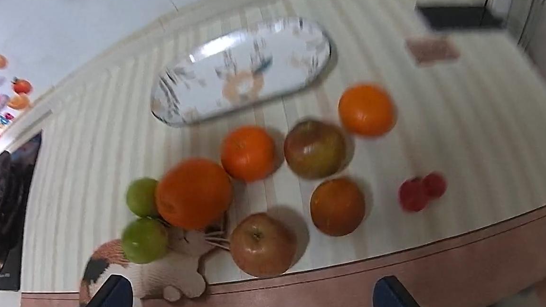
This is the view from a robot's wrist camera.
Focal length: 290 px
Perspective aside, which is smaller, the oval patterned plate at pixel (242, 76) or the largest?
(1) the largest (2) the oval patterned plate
(1) the largest

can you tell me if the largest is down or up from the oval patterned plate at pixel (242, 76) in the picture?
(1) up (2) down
(2) down

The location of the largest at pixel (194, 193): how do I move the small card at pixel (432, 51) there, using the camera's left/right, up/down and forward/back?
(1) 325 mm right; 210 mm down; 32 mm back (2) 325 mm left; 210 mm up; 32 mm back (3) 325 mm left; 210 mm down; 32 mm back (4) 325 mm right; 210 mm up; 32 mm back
(3) 325 mm left; 210 mm down; 32 mm back

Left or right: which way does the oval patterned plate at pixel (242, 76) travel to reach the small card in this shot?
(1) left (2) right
(2) right

